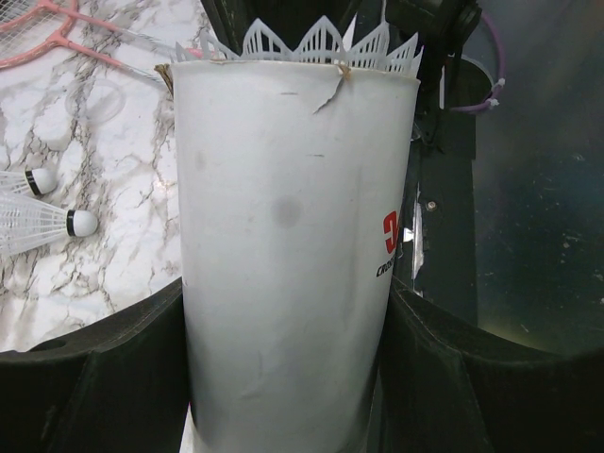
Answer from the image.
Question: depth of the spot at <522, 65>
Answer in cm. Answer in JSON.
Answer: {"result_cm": 48.5}

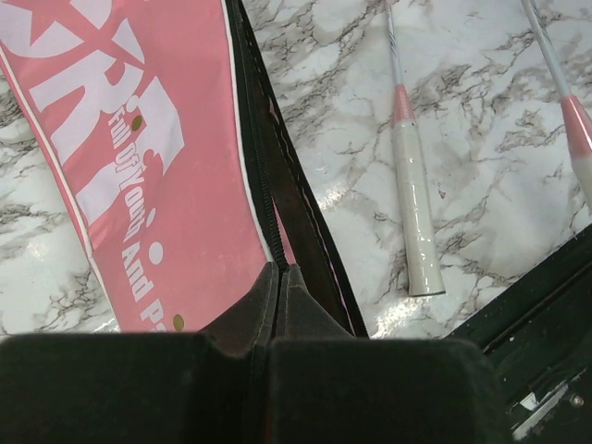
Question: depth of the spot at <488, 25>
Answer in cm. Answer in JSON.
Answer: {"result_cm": 40.3}

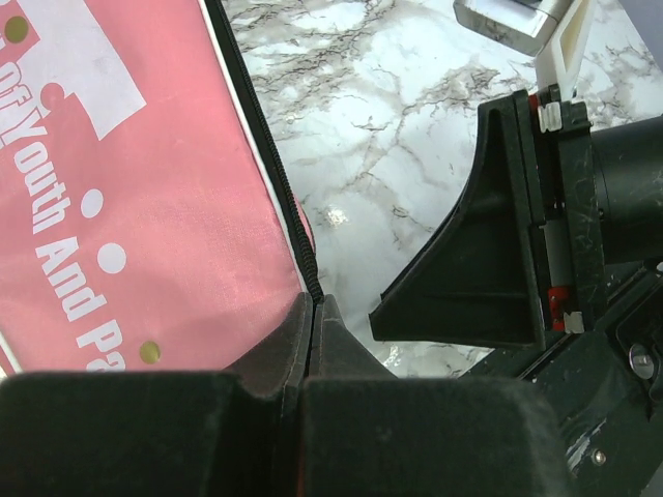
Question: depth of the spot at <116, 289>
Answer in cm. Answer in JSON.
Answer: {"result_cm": 18.7}

